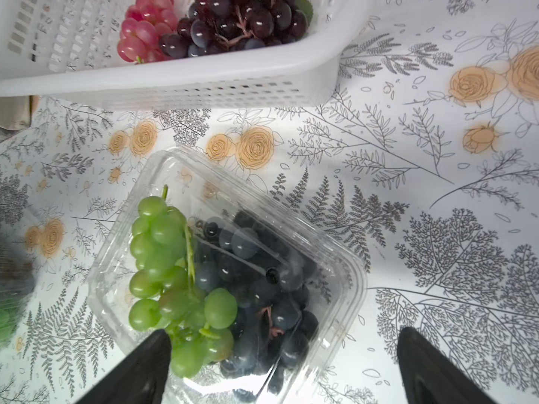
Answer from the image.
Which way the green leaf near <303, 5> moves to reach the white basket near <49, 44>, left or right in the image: left.
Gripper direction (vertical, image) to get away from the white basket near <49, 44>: down.
